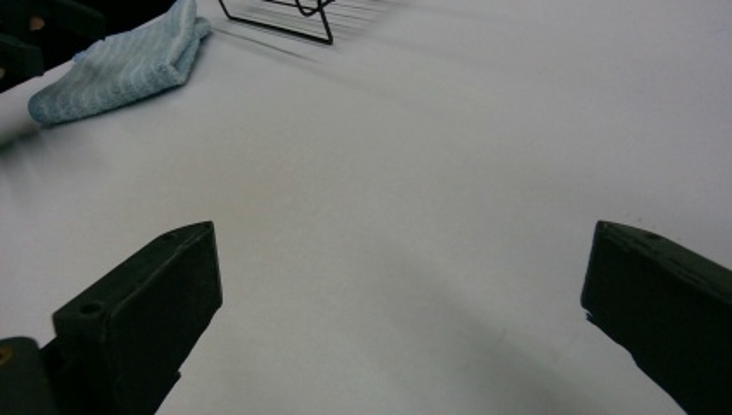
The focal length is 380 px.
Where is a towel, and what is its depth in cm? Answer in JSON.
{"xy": [121, 64], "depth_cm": 39.4}
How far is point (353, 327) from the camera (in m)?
0.160
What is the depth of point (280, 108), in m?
0.292
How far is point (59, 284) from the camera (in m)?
0.220
